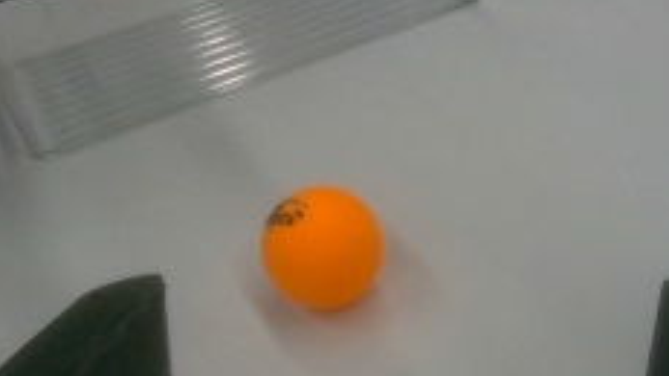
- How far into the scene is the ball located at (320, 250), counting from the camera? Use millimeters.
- 193 millimeters
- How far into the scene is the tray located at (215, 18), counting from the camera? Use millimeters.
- 353 millimeters
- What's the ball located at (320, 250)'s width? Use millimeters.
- 39 millimeters
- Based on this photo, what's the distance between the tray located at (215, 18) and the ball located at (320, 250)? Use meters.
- 0.220 meters
